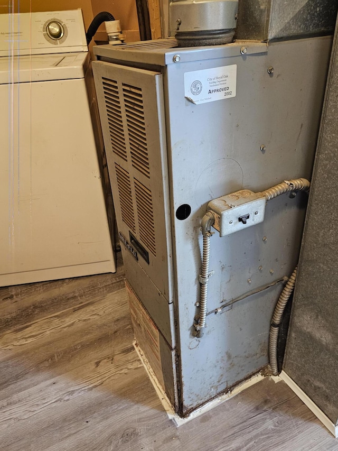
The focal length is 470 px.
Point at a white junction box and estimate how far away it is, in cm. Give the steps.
Pixel: (237, 211)
Edge pixels: (215, 218), (265, 201)
Size in pixels = √((265 − 215)² + (218 − 201)²) = 53 px
Physical size ≈ 10.9 cm
Distance = focal length × physical size ÷ size in pixels = 470 × 10.9 ÷ 53 = 96.7 cm
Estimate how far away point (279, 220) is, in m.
1.116
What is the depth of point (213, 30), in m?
0.876
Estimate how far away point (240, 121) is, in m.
0.937
